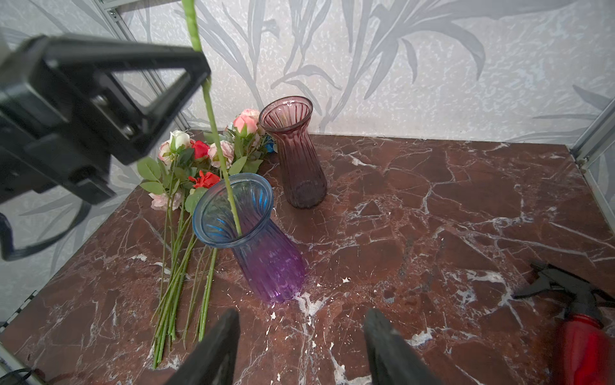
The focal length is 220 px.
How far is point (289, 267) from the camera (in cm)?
34.7
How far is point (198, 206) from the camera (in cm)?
26.9
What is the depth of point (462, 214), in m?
0.43
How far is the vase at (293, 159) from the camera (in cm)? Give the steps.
Real size ≈ 22.0 cm
Edges: (282, 98), (303, 207)
Size in pixels = √((303 − 282)² + (207 − 98)²) = 111 px
Distance from the camera = focal length × real size ÷ size in pixels = 220 × 22.0 ÷ 111 = 43.6 cm
